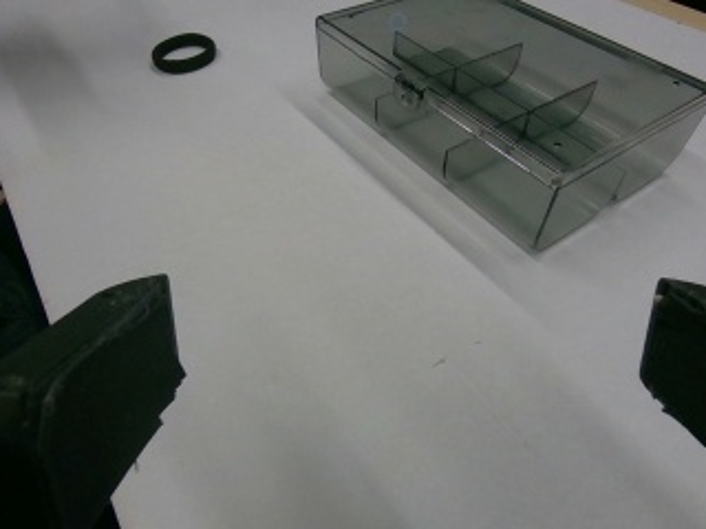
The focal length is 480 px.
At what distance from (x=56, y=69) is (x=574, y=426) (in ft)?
1.275

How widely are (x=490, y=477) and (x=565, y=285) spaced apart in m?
0.095

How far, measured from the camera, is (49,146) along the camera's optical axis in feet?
0.928

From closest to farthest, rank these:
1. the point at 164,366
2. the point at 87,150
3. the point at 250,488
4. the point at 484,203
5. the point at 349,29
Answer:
the point at 164,366 < the point at 250,488 < the point at 484,203 < the point at 87,150 < the point at 349,29

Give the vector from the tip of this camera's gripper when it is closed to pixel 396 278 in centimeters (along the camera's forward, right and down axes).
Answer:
(10.3, 0.7, 0.0)

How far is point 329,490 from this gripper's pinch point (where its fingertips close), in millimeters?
85

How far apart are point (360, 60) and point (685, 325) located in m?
0.234

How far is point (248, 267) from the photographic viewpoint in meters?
0.221

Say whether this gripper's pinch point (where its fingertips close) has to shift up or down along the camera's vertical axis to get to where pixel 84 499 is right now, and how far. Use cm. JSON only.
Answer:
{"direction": "down", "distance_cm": 2.3}

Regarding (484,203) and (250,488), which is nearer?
(250,488)

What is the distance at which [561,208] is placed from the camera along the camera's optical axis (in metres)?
0.208

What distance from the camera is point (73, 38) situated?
37.3cm

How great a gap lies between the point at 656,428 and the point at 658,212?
0.402 feet

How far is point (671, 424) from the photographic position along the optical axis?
17.0 cm

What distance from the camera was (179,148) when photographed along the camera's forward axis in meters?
0.280

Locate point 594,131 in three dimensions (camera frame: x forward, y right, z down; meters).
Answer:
(0.286, 0.147, -0.081)

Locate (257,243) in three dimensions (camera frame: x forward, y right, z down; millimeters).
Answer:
(230, -45, -10)

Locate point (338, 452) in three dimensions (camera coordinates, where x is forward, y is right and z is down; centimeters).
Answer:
(16.6, -0.5, 6.5)

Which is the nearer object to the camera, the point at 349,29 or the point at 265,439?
the point at 265,439

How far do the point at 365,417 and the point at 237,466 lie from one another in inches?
1.84

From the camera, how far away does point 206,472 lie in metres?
0.162

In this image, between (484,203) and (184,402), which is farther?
(484,203)

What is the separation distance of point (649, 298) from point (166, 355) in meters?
0.205

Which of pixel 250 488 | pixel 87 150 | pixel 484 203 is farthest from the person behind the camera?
pixel 87 150

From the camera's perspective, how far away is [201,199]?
25.2cm

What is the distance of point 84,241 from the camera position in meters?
0.233

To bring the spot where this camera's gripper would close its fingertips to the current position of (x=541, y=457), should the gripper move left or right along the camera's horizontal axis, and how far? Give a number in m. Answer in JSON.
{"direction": "right", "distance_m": 0.053}
